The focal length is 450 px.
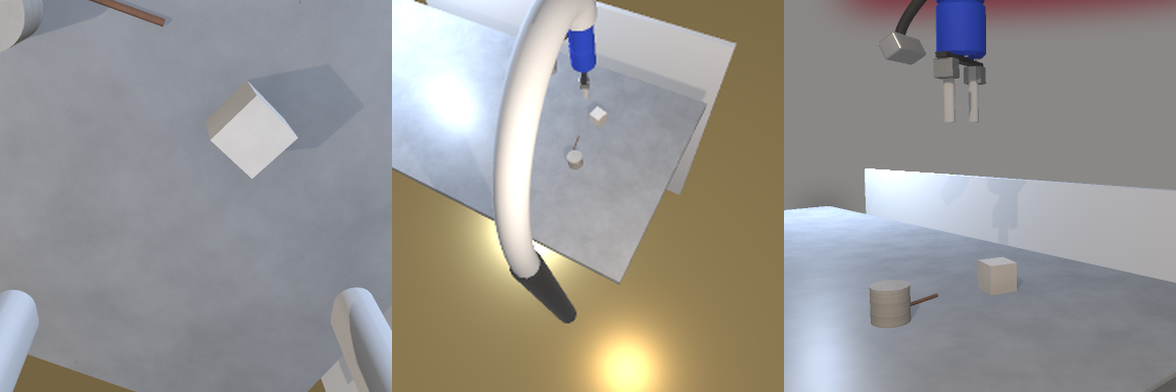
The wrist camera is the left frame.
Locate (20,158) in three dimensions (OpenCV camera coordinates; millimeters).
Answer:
(-125, -27, 321)

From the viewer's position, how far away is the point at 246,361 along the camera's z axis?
426 millimetres

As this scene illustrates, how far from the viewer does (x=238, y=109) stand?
0.913 feet

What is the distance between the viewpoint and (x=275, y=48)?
11.64 inches

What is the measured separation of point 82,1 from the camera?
276 mm

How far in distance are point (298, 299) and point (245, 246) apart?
2.96 inches

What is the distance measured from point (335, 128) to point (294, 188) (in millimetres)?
53

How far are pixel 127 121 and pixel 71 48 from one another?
5.9 centimetres

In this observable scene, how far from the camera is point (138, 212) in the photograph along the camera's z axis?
0.346 metres

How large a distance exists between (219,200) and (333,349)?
19.5 cm

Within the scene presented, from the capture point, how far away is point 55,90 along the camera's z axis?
0.985ft

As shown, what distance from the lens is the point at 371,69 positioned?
0.306m

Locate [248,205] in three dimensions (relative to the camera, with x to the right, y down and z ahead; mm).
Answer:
(40, 7, 349)

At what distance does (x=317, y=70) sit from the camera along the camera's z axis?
304 millimetres

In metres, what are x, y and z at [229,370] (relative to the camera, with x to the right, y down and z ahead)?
(0.032, 0.166, 0.431)

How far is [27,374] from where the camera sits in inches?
67.64
